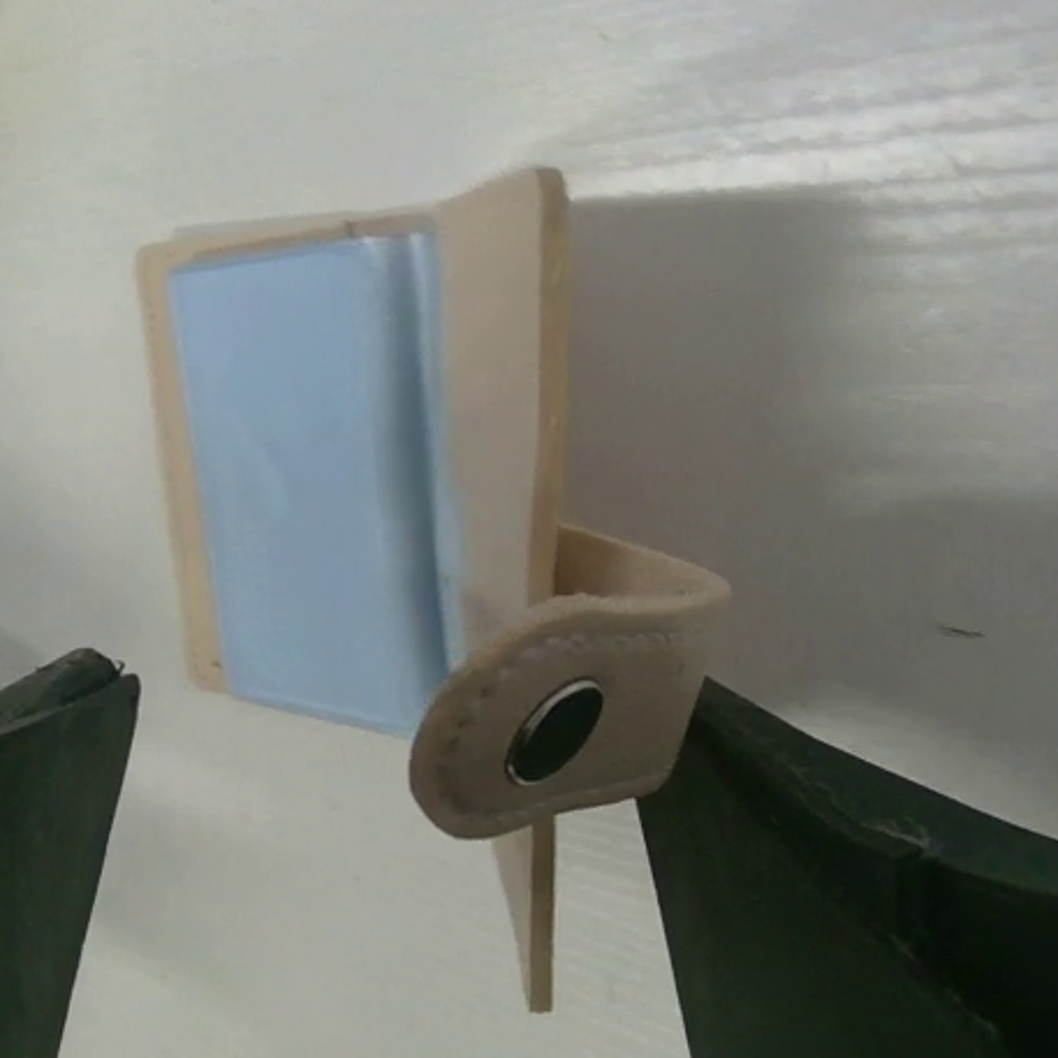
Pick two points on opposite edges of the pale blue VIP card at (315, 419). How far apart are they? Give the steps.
Real size ≈ 10.5 cm
Edges: (300, 245), (343, 720)
Apparent size = √((343 - 300)² + (720 - 245)²) = 477 px
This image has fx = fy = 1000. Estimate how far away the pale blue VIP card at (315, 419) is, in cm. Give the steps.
Distance = focal length × real size / apparent size = 1000 × 10.5 / 477 = 22.0 cm
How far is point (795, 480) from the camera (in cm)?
15.5
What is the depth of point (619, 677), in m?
0.097
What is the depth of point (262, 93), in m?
0.200
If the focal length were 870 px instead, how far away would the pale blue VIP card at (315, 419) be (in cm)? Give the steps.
Distance = focal length × real size / apparent size = 870 × 10.5 / 477 = 19.2 cm
